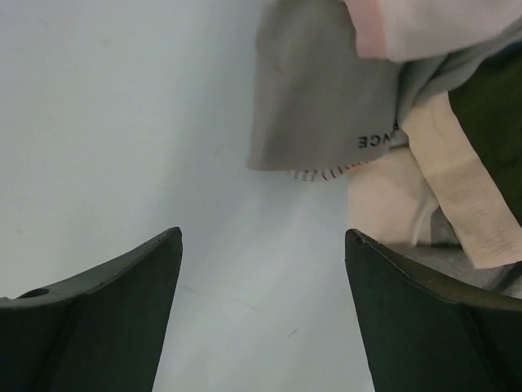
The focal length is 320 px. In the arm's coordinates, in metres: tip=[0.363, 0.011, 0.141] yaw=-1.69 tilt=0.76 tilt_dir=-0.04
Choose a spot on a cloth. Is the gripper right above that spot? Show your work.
Cloth: at (397, 30)
Where the gripper would land: (273, 200)
Error right in the picture ≈ 0.067 m
Error up in the picture ≈ 0.100 m
Picture right, in the arm's axes = (cos(yaw), sin(yaw)) = (cos(-1.69), sin(-1.69)) = (-0.119, -0.993)
Picture up, in the arm's axes = (-sin(yaw), cos(yaw)) = (0.993, -0.119)
Move = error right × picture right + error up × picture up = 0.067 × (-0.119, -0.993) + 0.100 × (0.993, -0.119) = (0.091, -0.078) m
Target = tip + move = (0.363, 0.011) + (0.091, -0.078) = (0.454, -0.067) m
Distance to move = √(0.091² + (-0.078)²) = 0.120 m
Lined up (within 0.02 m)? 0.120 ≥ 0.02, so no
